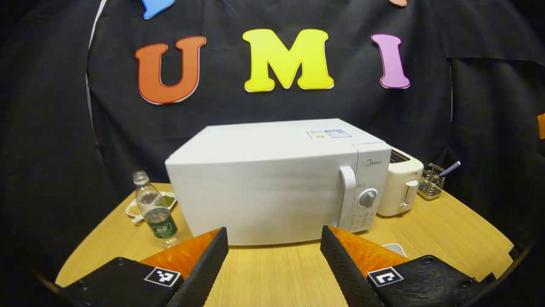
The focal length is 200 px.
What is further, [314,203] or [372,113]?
[372,113]

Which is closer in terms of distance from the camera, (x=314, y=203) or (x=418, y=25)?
(x=314, y=203)

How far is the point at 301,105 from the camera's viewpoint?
0.71 metres

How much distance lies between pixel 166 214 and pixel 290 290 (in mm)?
281

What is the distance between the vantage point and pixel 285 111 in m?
0.72

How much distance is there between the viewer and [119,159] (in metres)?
0.66

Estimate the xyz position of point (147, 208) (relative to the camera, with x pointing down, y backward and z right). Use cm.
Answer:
(11.8, -30.4, -23.4)

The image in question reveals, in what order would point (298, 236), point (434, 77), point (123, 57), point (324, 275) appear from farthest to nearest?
point (434, 77) → point (123, 57) → point (298, 236) → point (324, 275)

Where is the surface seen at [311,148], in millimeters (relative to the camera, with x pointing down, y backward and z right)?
(-9, -314, 62)

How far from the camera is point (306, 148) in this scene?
31.5 cm

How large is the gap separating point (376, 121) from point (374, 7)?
0.64 metres

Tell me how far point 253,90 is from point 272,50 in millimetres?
192

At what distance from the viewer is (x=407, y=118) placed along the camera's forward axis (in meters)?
0.73

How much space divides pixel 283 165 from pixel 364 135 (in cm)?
19.9

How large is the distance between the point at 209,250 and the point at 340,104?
737 mm

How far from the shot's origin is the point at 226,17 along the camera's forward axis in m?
0.58

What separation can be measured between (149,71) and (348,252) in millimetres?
838

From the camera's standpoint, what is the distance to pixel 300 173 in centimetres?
30.8

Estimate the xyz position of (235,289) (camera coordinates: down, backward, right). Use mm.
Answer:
(272, -266, -68)

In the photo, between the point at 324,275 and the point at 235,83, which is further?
the point at 235,83

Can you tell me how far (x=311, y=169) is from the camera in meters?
0.31

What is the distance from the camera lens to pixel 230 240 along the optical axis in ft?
1.21

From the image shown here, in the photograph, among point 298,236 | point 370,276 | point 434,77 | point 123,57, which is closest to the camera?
point 370,276
